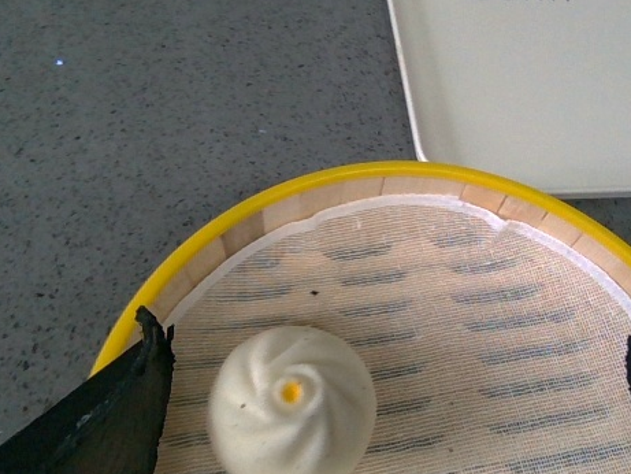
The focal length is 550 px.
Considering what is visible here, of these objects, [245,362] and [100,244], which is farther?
[100,244]

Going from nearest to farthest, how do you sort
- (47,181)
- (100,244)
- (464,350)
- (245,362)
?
(245,362) < (464,350) < (100,244) < (47,181)

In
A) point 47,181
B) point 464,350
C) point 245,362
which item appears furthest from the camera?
point 47,181

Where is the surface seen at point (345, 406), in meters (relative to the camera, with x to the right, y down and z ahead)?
(0.010, 0.055, 0.177)

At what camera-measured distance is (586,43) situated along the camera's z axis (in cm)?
37.4

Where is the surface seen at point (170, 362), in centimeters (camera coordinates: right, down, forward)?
(-2.7, 2.4, 10.5)

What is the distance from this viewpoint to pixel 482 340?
0.220 m

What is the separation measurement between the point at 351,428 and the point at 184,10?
0.304 m

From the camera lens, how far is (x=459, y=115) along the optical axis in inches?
12.51

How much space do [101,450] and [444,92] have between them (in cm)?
29.8

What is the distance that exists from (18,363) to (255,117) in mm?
169

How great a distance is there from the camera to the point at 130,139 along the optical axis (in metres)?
0.303

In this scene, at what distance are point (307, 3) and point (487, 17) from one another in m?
0.129

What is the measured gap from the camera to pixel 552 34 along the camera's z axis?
37.7cm

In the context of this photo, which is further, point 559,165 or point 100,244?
point 559,165

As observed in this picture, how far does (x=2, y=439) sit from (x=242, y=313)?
108 millimetres

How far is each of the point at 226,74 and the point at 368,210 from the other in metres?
0.151

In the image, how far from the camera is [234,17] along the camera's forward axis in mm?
366

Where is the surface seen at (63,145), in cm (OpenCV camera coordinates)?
(-13.5, -4.9, 30.1)

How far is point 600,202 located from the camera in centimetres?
29.0

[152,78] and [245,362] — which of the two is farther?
[152,78]

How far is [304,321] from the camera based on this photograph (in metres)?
0.220

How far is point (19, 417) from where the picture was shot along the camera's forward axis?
226 millimetres
